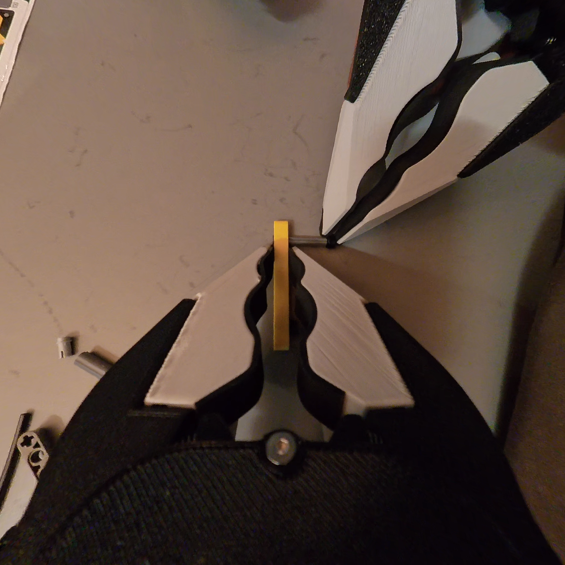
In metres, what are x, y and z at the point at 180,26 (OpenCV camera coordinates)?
(-0.070, -0.177, 0.183)

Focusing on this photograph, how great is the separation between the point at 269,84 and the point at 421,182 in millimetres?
126

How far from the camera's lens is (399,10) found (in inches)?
3.57

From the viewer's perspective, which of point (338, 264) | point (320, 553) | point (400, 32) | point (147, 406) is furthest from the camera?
point (338, 264)

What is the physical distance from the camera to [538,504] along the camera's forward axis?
0.381 ft

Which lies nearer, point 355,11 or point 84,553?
point 84,553

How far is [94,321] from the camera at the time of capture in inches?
5.54

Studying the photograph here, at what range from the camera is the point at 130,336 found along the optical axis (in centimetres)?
14.0

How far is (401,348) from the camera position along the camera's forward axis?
0.078m

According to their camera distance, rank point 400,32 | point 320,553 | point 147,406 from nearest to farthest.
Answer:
point 320,553 < point 147,406 < point 400,32

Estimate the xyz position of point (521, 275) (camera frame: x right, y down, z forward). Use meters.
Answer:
(0.144, -0.005, 0.160)

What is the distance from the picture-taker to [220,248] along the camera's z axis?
15.3 centimetres

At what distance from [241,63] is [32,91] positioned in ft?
0.429

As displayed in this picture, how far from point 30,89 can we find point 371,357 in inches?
9.68

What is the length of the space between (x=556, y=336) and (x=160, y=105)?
0.255 m

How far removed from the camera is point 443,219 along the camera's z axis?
165 mm

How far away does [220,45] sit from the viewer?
7.18 inches

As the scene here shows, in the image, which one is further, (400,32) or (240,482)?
(400,32)

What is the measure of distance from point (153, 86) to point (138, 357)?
181mm

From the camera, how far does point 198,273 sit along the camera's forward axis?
150 mm

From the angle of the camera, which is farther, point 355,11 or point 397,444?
point 355,11

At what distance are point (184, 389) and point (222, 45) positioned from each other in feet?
0.730

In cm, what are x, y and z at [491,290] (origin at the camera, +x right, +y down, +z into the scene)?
(12.4, 0.5, 15.7)
